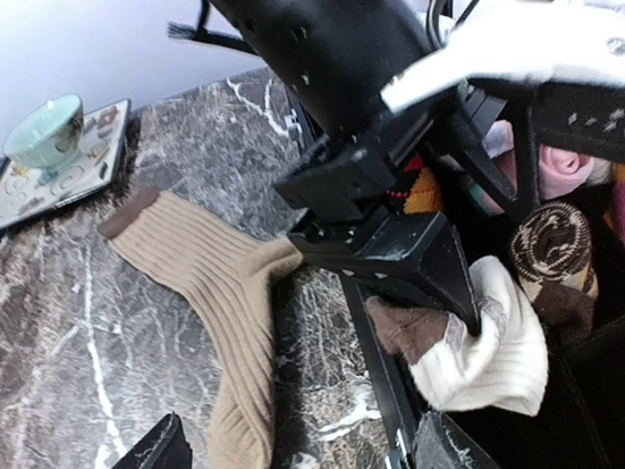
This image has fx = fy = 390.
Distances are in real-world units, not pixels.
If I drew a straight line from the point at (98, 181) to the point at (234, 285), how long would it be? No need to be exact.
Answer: 0.23 m
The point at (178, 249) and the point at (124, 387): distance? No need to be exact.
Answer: 0.12 m
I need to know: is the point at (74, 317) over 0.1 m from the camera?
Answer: yes
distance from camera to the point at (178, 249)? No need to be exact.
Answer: 0.29 m
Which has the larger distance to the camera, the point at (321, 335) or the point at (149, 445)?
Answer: the point at (321, 335)
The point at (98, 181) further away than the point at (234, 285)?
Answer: yes
